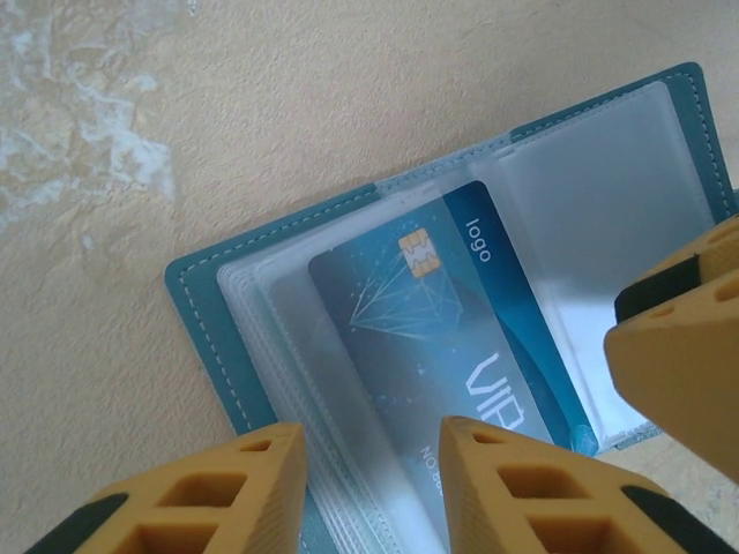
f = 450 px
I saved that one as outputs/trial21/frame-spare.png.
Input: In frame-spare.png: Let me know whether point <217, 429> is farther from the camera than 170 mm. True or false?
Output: False
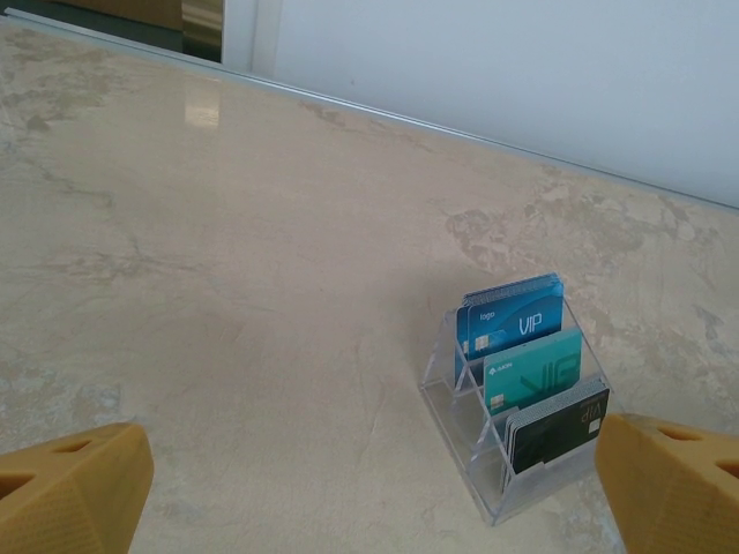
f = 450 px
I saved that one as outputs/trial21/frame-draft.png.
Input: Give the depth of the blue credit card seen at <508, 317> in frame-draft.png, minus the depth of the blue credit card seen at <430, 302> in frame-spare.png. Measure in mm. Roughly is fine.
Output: 175 mm
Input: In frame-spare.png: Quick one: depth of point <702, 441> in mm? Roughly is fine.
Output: Approx. 75 mm
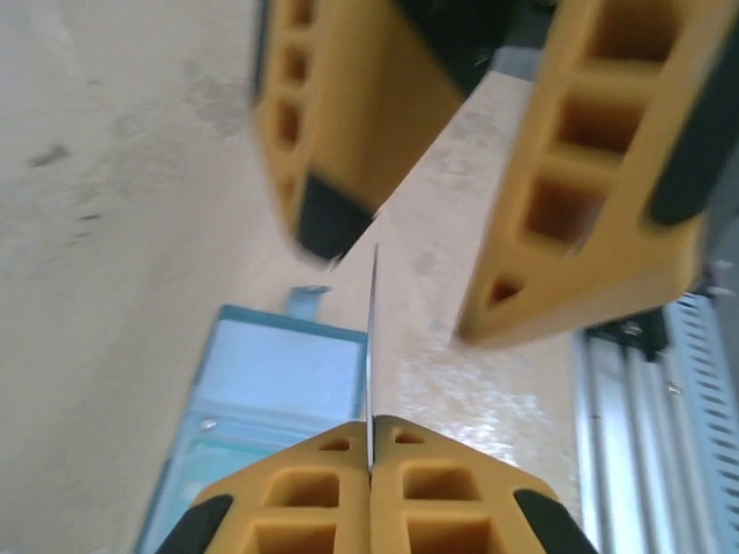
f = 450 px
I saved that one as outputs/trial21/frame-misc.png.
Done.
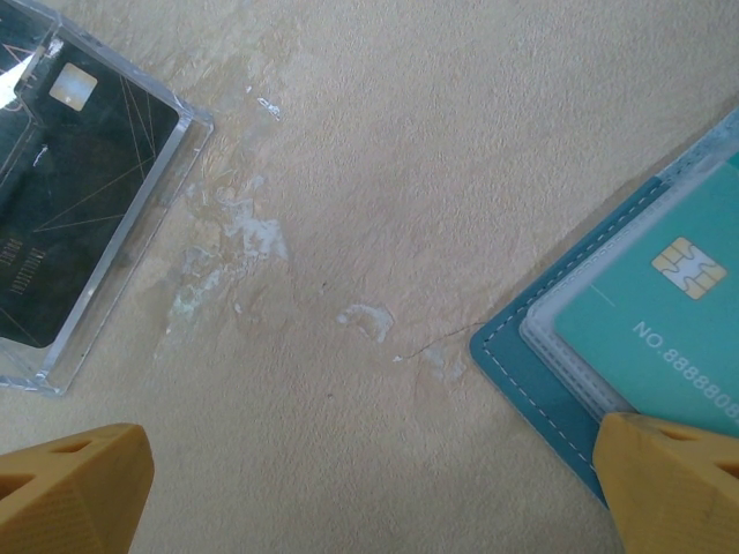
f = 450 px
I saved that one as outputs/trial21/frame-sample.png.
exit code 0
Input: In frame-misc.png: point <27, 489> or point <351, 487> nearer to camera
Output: Point <351, 487>
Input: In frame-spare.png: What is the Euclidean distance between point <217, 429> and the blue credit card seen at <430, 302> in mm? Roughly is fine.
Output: Approx. 62 mm
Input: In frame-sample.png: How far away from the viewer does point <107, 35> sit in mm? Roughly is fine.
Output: Approx. 180 mm
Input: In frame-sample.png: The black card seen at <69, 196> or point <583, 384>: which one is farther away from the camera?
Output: The black card seen at <69, 196>
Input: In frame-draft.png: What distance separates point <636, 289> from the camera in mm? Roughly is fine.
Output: Approx. 449 mm
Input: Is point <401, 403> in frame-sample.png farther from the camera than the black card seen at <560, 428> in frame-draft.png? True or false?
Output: False
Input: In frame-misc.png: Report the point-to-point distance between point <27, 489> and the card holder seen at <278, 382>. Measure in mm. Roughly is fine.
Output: Approx. 139 mm
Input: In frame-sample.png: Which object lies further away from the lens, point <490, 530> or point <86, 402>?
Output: Point <86, 402>
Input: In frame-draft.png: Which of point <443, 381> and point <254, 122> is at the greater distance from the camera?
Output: Point <254, 122>
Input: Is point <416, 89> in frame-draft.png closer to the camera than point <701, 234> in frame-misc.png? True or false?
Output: False
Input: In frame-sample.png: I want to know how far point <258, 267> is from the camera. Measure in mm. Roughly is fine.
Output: Approx. 134 mm
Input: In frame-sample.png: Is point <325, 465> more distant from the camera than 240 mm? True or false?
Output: False
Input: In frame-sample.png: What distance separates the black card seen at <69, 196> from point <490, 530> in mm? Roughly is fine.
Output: Approx. 144 mm
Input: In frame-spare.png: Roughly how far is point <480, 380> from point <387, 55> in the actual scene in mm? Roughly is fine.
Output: Approx. 94 mm
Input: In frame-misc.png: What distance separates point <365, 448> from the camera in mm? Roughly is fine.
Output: Approx. 77 mm
